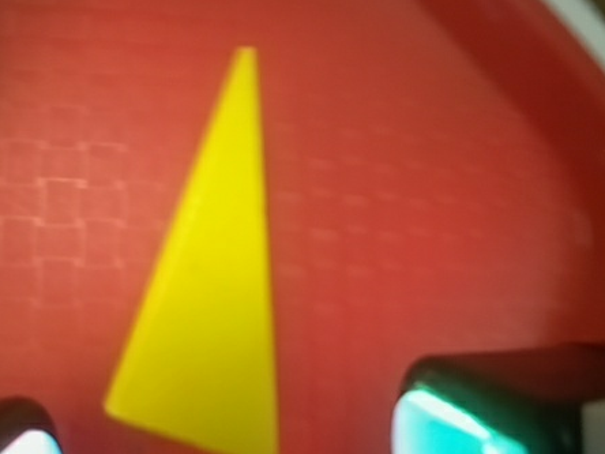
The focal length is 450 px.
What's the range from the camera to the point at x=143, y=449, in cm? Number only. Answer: 8.4
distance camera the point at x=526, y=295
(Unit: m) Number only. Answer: 0.120
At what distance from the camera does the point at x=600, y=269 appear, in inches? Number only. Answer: 4.8
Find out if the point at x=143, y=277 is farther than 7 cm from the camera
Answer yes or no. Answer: yes
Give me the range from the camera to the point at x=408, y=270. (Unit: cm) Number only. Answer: 11.1
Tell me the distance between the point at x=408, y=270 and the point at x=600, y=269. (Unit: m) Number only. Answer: 0.053
